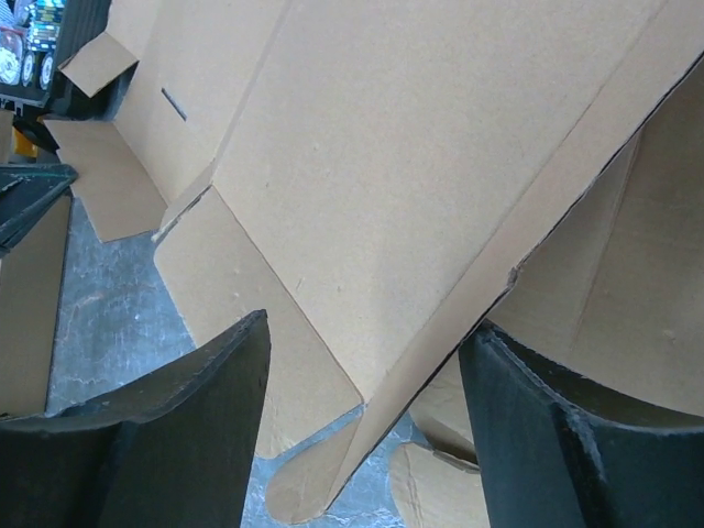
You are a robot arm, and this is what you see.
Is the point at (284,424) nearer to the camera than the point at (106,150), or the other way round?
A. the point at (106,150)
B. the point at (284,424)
B.
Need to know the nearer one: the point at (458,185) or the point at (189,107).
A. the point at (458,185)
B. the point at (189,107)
A.
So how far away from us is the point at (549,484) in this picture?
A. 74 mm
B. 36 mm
A.
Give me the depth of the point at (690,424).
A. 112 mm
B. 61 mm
B.
